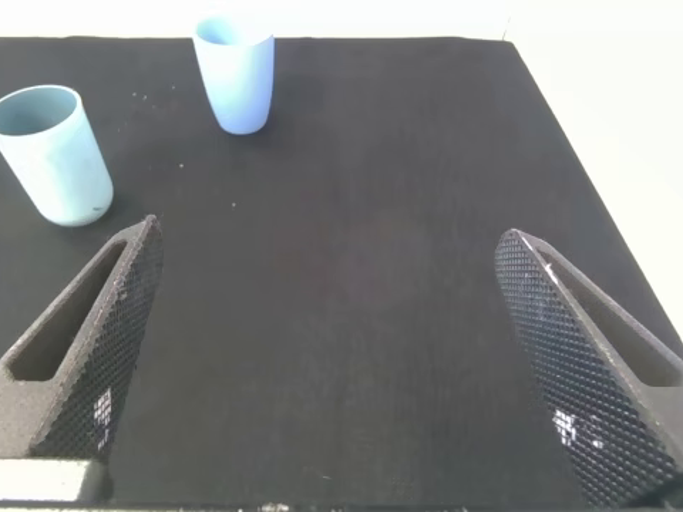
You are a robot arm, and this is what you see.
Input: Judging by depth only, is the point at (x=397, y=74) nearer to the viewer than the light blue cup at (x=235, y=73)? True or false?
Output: False
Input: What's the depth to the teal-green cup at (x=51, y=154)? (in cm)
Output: 35.4 cm
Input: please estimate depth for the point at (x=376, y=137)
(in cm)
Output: 53.9 cm
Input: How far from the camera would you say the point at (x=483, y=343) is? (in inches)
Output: 15.4 in
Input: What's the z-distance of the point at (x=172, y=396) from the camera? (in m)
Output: 0.350 m
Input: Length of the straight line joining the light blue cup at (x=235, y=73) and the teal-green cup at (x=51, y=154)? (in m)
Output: 0.190 m
